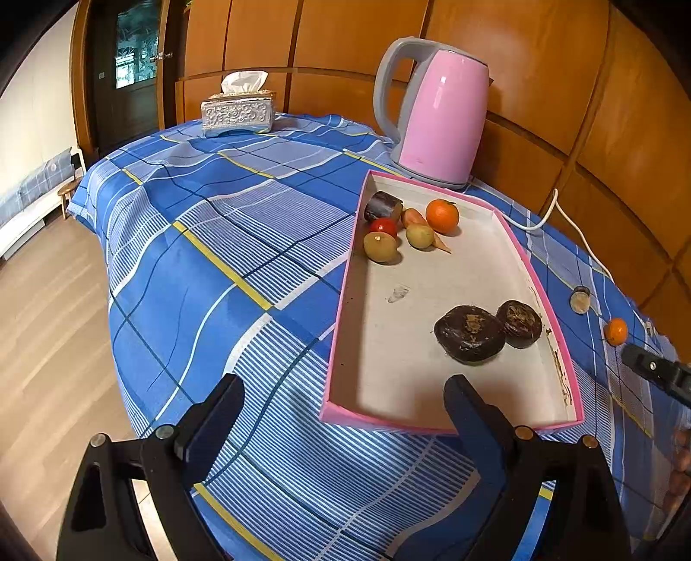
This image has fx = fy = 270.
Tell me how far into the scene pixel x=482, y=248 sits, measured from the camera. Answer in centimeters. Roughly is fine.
About 28 cm
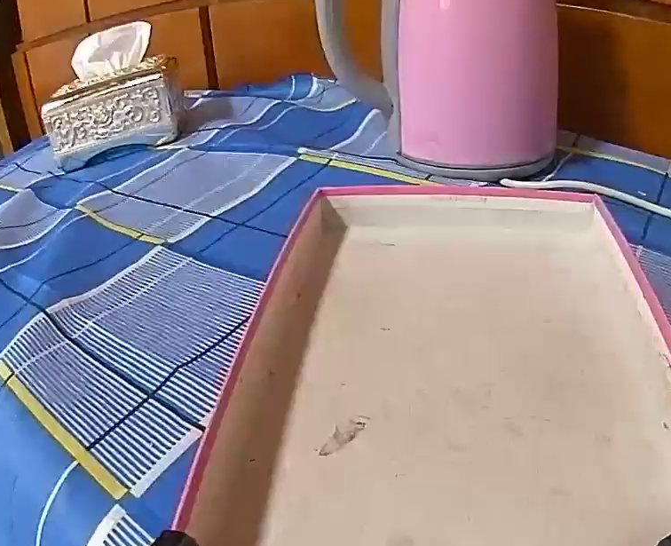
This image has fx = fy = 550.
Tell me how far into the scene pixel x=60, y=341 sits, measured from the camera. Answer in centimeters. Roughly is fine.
About 31 cm
